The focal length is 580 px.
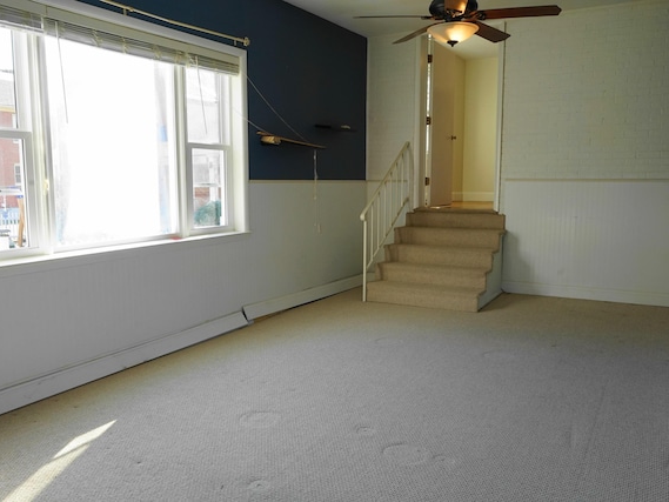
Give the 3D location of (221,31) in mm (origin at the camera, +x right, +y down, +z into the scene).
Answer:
(-898, -1748, 4620)

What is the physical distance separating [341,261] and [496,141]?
2136mm

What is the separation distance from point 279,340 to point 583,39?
4.18 meters

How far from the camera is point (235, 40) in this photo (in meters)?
4.76

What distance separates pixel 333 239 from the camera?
21.0 feet

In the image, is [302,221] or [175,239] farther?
[302,221]

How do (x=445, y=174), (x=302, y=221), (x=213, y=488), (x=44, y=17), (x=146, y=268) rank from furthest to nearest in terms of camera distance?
(x=445, y=174)
(x=302, y=221)
(x=146, y=268)
(x=44, y=17)
(x=213, y=488)

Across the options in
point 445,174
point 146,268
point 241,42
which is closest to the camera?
point 146,268

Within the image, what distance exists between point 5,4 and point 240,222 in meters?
2.41

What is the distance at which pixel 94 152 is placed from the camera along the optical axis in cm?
384

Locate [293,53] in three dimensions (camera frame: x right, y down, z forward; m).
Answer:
(-0.39, -1.87, 5.51)

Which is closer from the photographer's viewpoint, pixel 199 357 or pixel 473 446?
pixel 473 446

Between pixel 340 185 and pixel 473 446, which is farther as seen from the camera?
pixel 340 185

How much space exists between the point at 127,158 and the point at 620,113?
180 inches

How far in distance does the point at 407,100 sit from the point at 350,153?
2.96 feet

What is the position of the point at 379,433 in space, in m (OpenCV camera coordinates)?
(0.22, 0.90, 2.89)

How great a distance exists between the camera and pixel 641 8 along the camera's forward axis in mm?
5487

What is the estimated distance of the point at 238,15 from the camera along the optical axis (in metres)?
4.78

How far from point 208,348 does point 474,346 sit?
1987 mm

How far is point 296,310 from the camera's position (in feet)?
18.3

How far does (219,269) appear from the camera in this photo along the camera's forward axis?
4.80 metres

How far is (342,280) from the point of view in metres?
6.56

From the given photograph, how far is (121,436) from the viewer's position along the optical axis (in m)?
2.85
